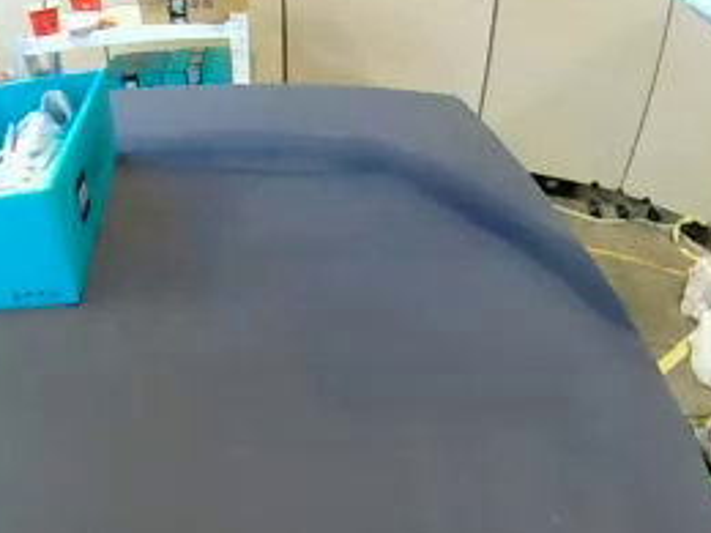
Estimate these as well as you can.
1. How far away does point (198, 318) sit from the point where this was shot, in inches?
21.5in
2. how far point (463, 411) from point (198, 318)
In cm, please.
26.5cm
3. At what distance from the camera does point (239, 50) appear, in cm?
183.2cm
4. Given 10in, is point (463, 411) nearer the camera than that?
No
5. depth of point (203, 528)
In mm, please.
371mm
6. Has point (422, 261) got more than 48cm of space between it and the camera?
Yes
